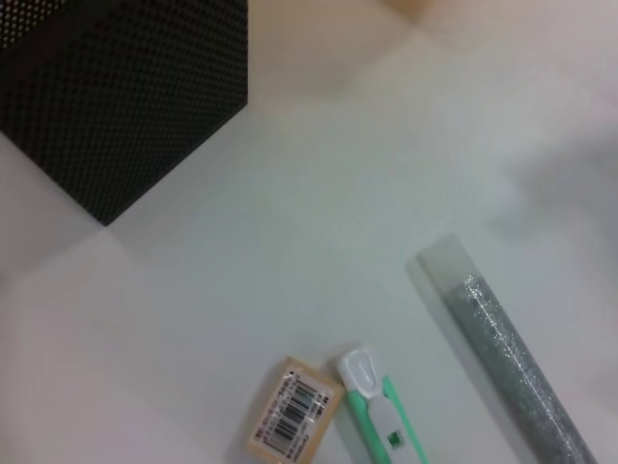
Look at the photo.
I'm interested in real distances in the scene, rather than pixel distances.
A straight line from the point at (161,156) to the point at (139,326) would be six centimetres long.
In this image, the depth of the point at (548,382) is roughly twenty-one centimetres.
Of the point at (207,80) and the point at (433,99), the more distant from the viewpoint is the point at (433,99).
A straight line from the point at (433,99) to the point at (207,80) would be ten centimetres long.
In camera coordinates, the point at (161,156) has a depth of twenty centimetres.
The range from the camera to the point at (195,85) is eighteen centimetres.
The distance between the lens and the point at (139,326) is twenty-one centimetres.
